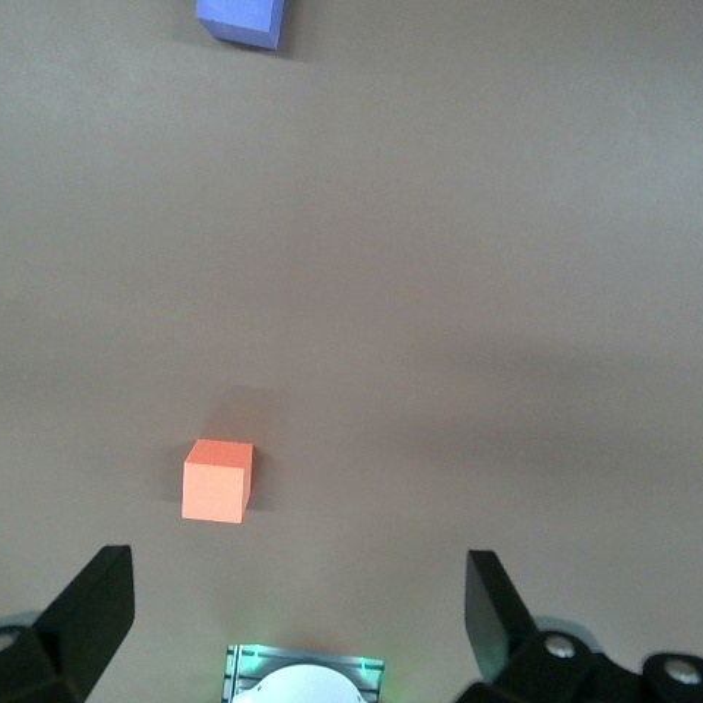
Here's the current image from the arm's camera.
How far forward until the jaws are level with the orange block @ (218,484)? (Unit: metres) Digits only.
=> 0.386
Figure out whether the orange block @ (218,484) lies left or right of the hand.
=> left
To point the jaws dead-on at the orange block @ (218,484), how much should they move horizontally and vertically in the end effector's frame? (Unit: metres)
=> left by 0.107, then down by 0.114
